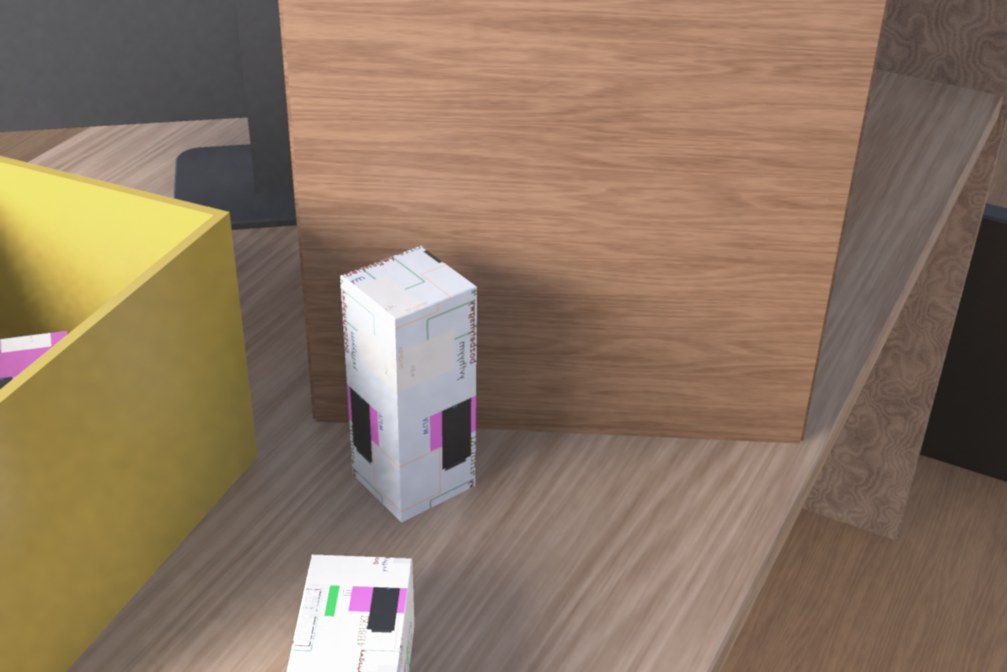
which nearer the spot at pixel (470,290) or the spot at pixel (144,182)	spot at pixel (470,290)
the spot at pixel (992,401) compared to the spot at pixel (325,628), nearer	spot at pixel (325,628)
the box at (411,380) depth estimate (millimetres)	904
closer one (the spot at pixel (824,151), the spot at pixel (904,10))	spot at pixel (824,151)
the spot at pixel (904,10) to the spot at pixel (824,151) dist (millimetres)	800
